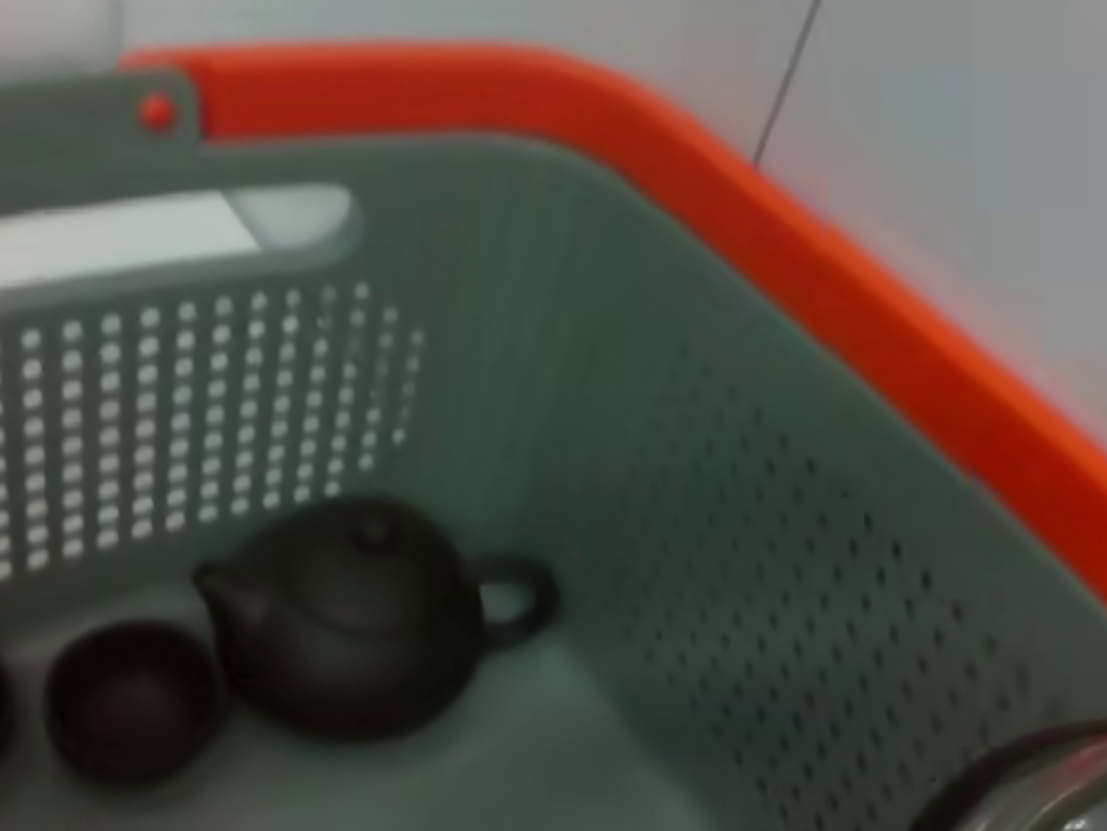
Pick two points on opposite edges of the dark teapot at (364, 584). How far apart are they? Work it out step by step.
Physical span ≈ 7.1 cm
Opposite edges: (319, 505), (438, 714)
Span in pixels = √((438 − 319)² + (714 − 505)²) = 241 px
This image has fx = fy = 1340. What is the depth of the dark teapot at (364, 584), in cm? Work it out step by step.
Depth = focal length × physical span ÷ span in pixels = 1340 × 7.1 ÷ 241 = 39.5 cm
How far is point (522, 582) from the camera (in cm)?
44.1
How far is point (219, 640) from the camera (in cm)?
38.5
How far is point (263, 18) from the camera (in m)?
0.56
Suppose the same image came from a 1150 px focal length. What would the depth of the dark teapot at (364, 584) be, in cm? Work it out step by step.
Depth = focal length × physical span ÷ span in pixels = 1150 × 7.1 ÷ 241 = 33.9 cm
